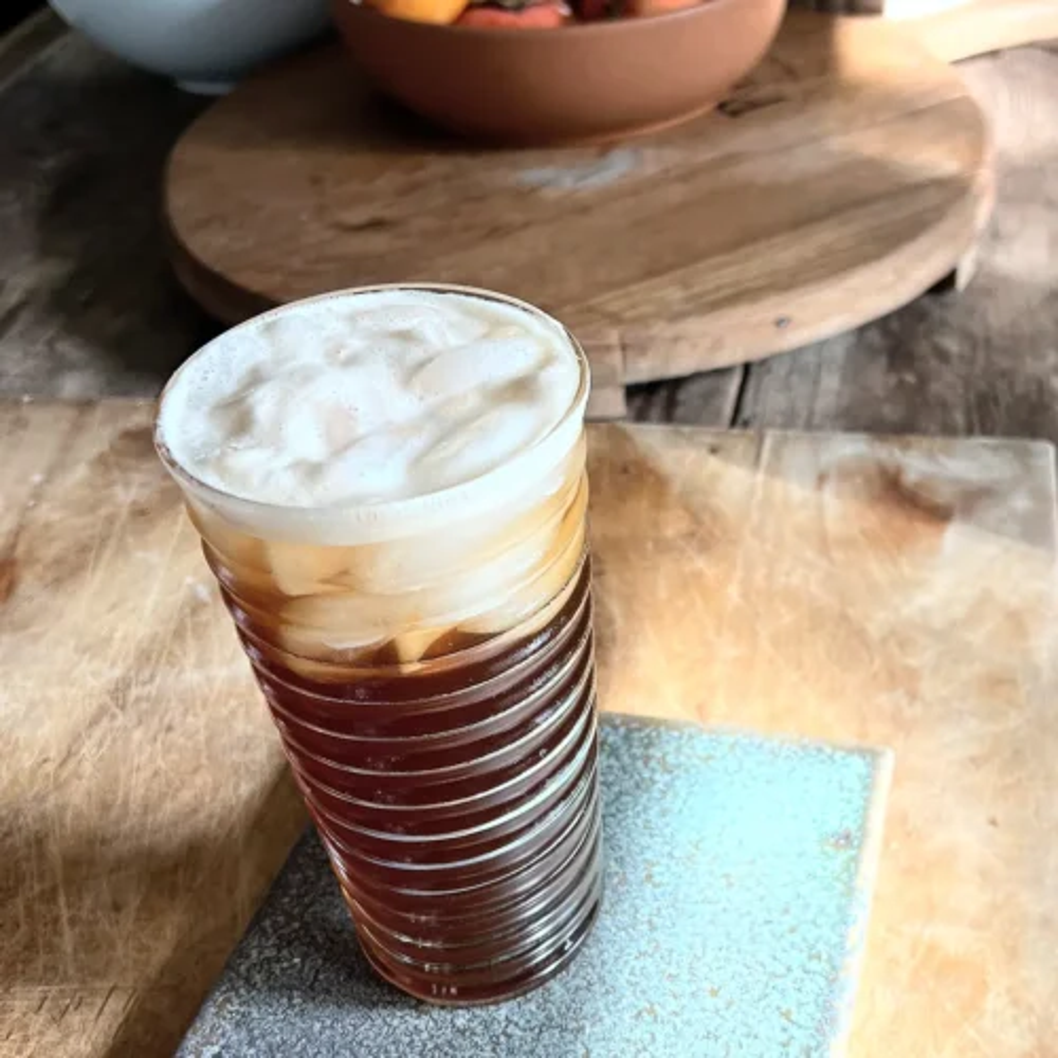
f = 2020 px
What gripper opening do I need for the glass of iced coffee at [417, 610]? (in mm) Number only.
73
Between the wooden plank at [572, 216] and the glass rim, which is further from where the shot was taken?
wooden plank
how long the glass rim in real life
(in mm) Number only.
81
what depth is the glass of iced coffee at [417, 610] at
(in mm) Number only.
399
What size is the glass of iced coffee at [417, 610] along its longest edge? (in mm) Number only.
149
